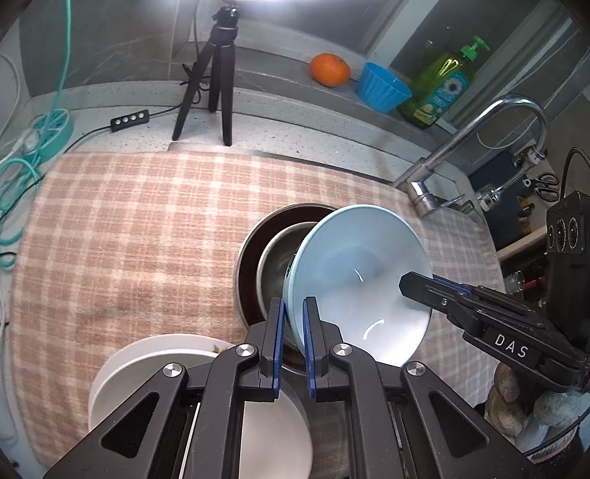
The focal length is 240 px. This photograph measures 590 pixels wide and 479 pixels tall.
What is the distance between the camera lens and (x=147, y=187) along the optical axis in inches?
9.14

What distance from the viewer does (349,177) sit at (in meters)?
0.351

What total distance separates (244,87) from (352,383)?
0.426 metres

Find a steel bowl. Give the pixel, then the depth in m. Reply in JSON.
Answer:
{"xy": [275, 263], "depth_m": 0.183}

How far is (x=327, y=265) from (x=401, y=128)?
0.443m

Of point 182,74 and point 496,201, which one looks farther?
point 496,201

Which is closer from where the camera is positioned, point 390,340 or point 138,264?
point 390,340

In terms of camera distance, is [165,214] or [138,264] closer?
[138,264]

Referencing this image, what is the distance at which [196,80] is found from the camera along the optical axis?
0.236 m

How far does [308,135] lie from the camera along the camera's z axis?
41.8 cm

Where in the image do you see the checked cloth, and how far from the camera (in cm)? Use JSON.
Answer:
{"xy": [143, 225], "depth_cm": 21.4}

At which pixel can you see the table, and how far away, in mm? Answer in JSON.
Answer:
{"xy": [298, 132], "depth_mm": 412}

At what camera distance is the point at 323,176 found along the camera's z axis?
0.335m

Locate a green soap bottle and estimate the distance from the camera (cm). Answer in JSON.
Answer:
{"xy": [440, 86], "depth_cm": 34.1}

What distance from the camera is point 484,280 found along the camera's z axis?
421 millimetres

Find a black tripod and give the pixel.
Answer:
[217, 75]

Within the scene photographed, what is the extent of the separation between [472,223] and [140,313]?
0.690 metres

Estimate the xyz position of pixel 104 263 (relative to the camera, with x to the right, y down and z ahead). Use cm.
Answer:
(-19.1, 2.4, 18.2)

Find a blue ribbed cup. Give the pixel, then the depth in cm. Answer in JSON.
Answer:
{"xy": [382, 86], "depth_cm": 34.5}

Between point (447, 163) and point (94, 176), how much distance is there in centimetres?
76.0

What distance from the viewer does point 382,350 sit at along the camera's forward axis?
0.487 feet

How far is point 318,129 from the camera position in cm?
43.2

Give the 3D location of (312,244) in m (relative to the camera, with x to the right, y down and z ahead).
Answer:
(0.011, 0.003, 0.147)
